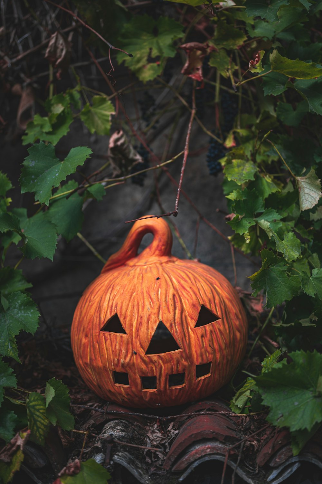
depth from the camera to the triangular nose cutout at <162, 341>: 0.890 m
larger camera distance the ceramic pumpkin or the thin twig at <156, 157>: the thin twig
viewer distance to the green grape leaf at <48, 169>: 0.833 m
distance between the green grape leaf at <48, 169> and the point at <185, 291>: 0.254 m
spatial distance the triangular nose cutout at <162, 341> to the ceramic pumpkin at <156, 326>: 0.123 m
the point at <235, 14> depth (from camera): 0.914 m
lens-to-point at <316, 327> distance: 0.821 m
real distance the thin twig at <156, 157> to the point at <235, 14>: 0.269 m
